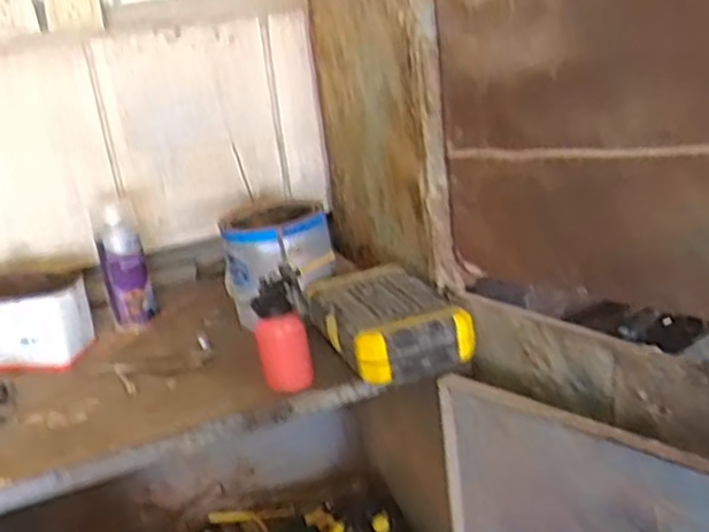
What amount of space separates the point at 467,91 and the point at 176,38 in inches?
22.36

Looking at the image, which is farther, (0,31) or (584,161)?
(0,31)

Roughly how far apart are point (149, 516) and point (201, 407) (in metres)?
0.635

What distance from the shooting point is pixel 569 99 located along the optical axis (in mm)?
828

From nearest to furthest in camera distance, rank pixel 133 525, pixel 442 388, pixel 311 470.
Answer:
1. pixel 442 388
2. pixel 133 525
3. pixel 311 470

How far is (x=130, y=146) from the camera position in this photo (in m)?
1.273

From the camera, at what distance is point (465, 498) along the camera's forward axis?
38.84 inches

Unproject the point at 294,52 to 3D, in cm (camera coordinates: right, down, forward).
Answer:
(-10.3, -37.0, 131.7)

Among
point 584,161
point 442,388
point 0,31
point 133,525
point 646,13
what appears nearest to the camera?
point 646,13

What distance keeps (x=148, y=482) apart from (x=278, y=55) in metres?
0.827

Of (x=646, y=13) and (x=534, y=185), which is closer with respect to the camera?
(x=646, y=13)

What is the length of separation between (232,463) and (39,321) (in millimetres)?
570

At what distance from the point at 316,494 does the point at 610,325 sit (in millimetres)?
694

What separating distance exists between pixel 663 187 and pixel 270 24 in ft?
2.553

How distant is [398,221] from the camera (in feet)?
3.650

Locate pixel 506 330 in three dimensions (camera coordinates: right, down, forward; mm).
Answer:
(194, 82, 954)

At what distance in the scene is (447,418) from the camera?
965mm

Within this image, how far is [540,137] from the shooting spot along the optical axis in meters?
0.873

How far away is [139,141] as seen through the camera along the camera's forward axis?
4.180 feet

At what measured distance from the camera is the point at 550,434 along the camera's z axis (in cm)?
84.7

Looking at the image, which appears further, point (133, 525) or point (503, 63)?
point (133, 525)

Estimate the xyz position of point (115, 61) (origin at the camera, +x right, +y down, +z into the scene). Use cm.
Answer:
(-38.5, -32.9, 122.7)

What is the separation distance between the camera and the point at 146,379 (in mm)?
991
